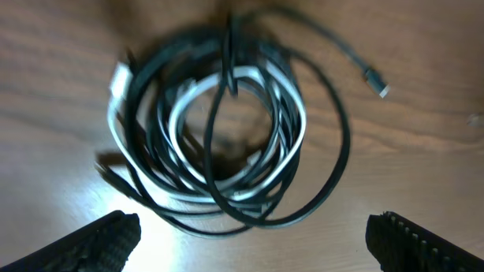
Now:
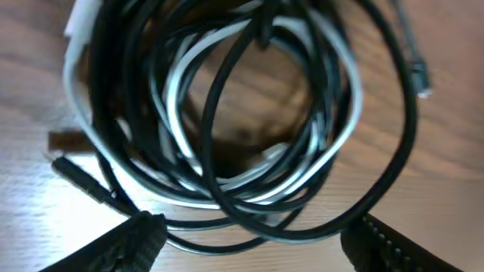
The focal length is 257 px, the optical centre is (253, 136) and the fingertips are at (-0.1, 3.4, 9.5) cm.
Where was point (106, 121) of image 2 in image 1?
[134, 145]
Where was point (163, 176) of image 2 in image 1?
[171, 180]
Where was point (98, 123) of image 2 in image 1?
[129, 147]
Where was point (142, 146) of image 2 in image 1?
[156, 160]
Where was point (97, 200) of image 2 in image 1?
[127, 197]
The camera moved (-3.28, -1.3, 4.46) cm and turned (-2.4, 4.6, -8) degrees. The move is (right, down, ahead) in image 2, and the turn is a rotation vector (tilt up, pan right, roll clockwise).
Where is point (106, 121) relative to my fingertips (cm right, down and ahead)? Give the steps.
Same point in image 1: (134, 145)
Lens distortion: small
With the camera's turn undone = (134, 145) rotated by (2.4, -4.6, 8) degrees = (109, 116)
Shift in y = 116 - 121 = -5 px, too small to triangulate
Estimated depth ≈ 10.0 cm
Right of the camera = (x - centre x) * depth / focal length = (106 - 253) * 10.0 / 257 = -5.7 cm
Down from the camera = (y - centre y) * depth / focal length = (121 - 136) * 10.0 / 257 = -0.6 cm
From the fingertips = (right, down, depth) - fingertips = (-5.7, -0.6, 10.0) - (-0.1, 3.4, 9.5) = (-5.6, -4.0, 0.5) cm
Would closing now pinch that exact spot? no
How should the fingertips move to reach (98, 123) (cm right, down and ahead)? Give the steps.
Same point in image 1: (129, 147)
Lens distortion: small
With the camera's turn undone = (129, 147) rotated by (2.4, -4.6, 8) degrees = (103, 117)
Shift in y = 117 - 123 = -6 px, too small to triangulate
Estimated depth ≈ 9.8 cm
Right of the camera = (x - centre x) * depth / focal length = (98 - 253) * 9.8 / 257 = -5.9 cm
Down from the camera = (y - centre y) * depth / focal length = (123 - 136) * 9.8 / 257 = -0.5 cm
From the fingertips = (right, down, depth) - fingertips = (-5.9, -0.5, 9.8) - (-0.1, 3.4, 9.5) = (-5.8, -3.9, 0.3) cm
Would closing now pinch that exact spot? no
